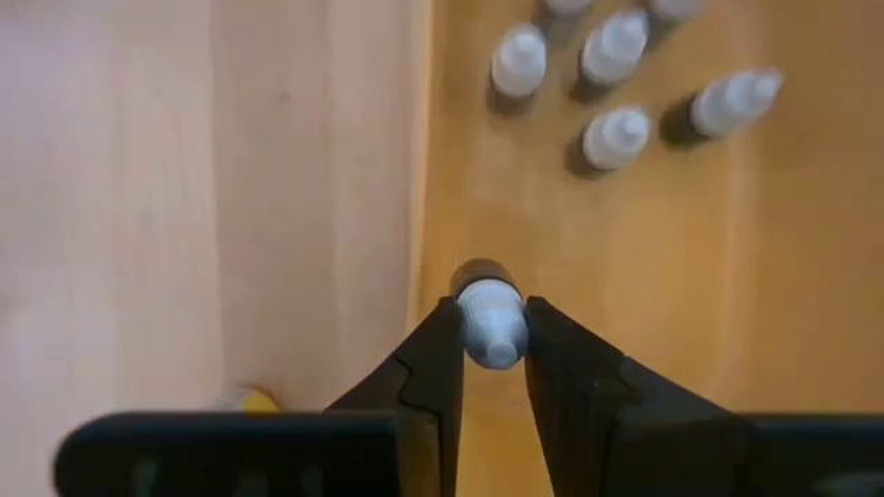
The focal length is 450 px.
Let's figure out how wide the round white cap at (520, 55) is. 0.017m
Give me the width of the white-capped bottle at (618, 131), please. 0.023m
